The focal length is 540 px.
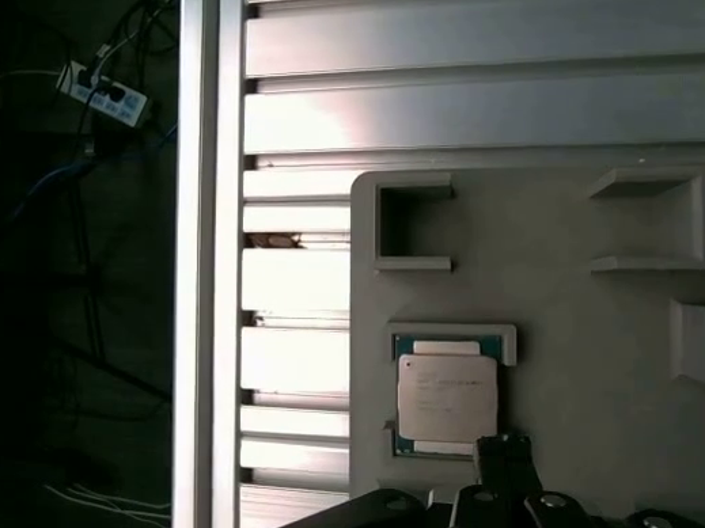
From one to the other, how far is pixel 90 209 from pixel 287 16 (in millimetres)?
978

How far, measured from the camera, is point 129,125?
1.028 m

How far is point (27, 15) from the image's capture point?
113.7 centimetres

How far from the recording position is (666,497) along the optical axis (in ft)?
0.712

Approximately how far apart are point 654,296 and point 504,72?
11.7 centimetres

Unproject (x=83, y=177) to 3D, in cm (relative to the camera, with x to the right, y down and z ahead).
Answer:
(-56.0, -18.1, 111.0)

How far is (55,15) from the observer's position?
1120 mm

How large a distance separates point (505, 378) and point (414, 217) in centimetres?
8.1

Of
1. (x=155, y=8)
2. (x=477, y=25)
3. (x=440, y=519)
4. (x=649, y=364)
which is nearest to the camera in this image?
(x=440, y=519)

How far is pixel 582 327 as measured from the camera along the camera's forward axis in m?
0.226

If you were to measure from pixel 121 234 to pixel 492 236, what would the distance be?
1.000m

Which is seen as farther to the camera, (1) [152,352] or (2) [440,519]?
(1) [152,352]

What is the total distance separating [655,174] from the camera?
198 mm

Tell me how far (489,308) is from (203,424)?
0.150 meters

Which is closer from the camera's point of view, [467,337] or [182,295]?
[467,337]

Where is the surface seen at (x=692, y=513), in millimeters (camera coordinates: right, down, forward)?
(136, 100, 215)

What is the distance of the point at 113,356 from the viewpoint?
3.563ft

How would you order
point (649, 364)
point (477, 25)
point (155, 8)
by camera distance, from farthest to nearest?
point (155, 8), point (477, 25), point (649, 364)

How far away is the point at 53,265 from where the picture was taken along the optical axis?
3.645 ft

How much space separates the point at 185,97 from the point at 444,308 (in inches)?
6.50

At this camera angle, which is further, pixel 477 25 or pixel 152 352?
pixel 152 352

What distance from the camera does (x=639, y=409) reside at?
0.720 feet

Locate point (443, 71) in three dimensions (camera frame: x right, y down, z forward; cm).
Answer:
(4.3, -9.0, 25.1)
